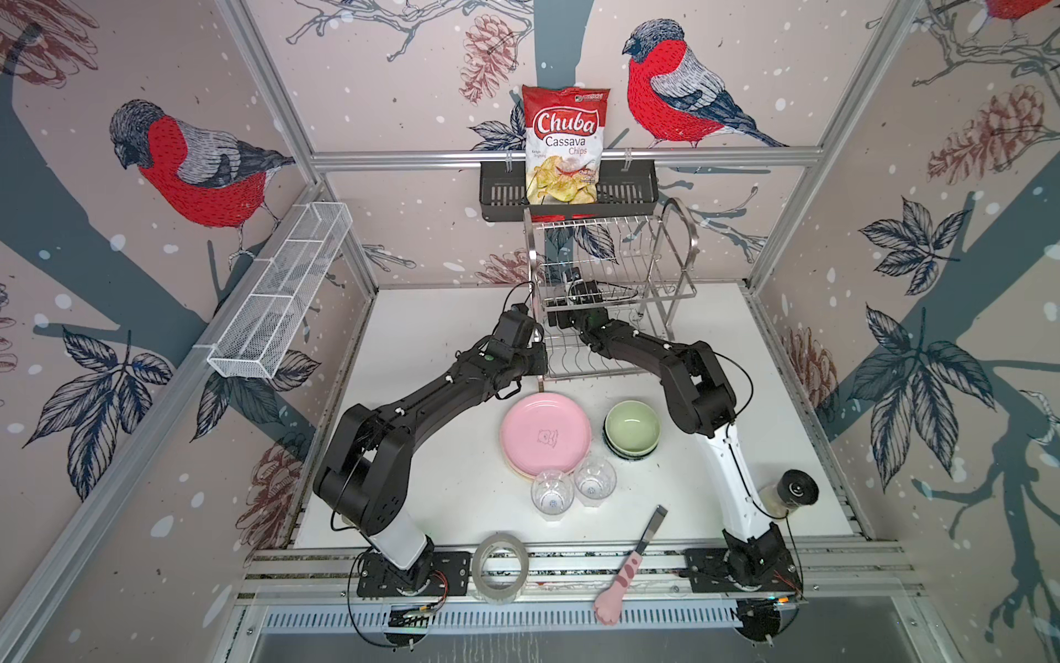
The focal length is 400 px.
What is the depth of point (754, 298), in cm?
127.7
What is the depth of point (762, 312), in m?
1.23
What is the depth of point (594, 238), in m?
1.17
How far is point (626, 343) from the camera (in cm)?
76.2
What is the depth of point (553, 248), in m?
1.19
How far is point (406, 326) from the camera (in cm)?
115.8
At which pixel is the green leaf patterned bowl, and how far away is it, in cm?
(629, 443), 87.6 cm
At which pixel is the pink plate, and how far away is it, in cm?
(543, 431), 90.8 cm
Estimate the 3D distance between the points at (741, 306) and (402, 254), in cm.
102.7
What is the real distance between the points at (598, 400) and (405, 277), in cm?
71.3
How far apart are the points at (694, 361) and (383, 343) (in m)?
0.81
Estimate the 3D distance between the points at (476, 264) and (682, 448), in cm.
76.4
